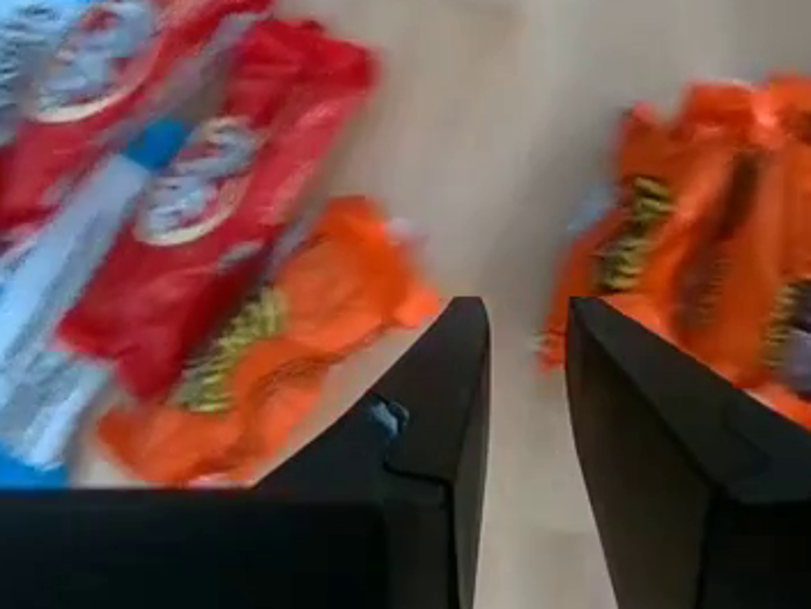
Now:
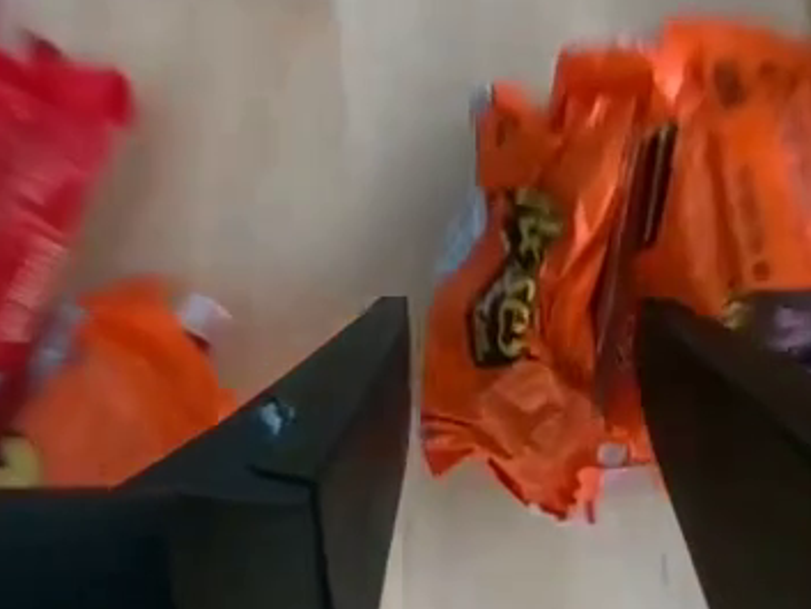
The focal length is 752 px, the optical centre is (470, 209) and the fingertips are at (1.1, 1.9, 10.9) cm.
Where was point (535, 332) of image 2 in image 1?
[640, 278]
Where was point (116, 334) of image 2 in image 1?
[339, 231]
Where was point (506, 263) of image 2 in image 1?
[622, 228]
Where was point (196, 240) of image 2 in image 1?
[395, 178]
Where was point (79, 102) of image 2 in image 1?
[337, 66]
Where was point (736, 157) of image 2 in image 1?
[807, 183]
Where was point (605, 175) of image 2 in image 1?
[706, 179]
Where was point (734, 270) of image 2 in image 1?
[791, 263]
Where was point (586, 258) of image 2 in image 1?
[681, 236]
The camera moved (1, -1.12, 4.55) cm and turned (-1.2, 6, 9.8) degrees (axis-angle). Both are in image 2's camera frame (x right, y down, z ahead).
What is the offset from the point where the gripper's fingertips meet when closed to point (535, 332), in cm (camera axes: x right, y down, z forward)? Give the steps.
Match in image 1: (640, 278)
Lens distortion: small
Corrected for the turn = (640, 278) rotated by (1.2, -6, -9.8) degrees = (567, 238)
Shift in y = 238 - 332 = -94 px
Pixels from centre = 238 - 209 = 29 px
Depth = (focal length × move down - pixels from centre × move ahead) / shift = (752 × (-1.12) - 29 × 4.55) / (-94) = (-842.24 - 131.95) / (-94) = -974.19 / (-94) = 10.4 cm
Right of the camera = (x - centre x) × depth / focal length = (535 - 470) × 10.4 / 752 = 0.9 cm
Down from the camera = (y - centre y) × depth / focal length = (332 - 209) × 10.4 / 752 = 1.7 cm
From the fingertips = (right, down, depth) - fingertips = (0.9, 1.7, 10.4) - (1.1, 1.9, 10.9) = (-0.2, -0.2, -0.5) cm
Would the fingertips close on that exact spot? yes
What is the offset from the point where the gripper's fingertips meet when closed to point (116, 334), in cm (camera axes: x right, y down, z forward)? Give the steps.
Match in image 1: (339, 231)
Lens distortion: small
Corrected for the turn = (339, 231) rotated by (1.2, -6, -9.8) degrees = (261, 245)
Shift in x = 261 - 116 = 145 px
Pixels from centre = 261 - 470 = -209 px
Depth = (focal length × move right - pixels from centre × move ahead) / shift = (752 × 1 - (-209) × 4.55) / 145 = (752 - (-950.95)) / 145 = 1702.95 / 145 = 11.7 cm
Right of the camera = (x - centre x) × depth / focal length = (116 - 470) × 11.7 / 752 = -5.5 cm
Down from the camera = (y - centre y) × depth / focal length = (334 - 209) × 11.7 / 752 = 1.9 cm
From the fingertips = (right, down, depth) - fingertips = (-5.5, 1.9, 11.7) - (1.1, 1.9, 10.9) = (-6.6, 0.0, 0.8) cm
Would the fingertips close on that exact spot? no
